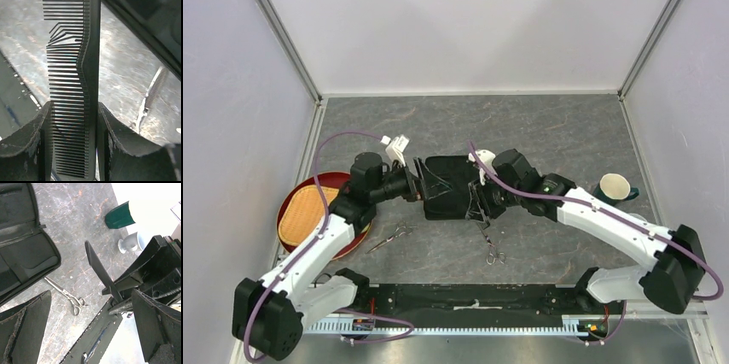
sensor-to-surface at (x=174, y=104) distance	27.7 centimetres
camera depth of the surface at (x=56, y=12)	10.3 centimetres
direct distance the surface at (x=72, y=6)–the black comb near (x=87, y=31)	1.4 centimetres
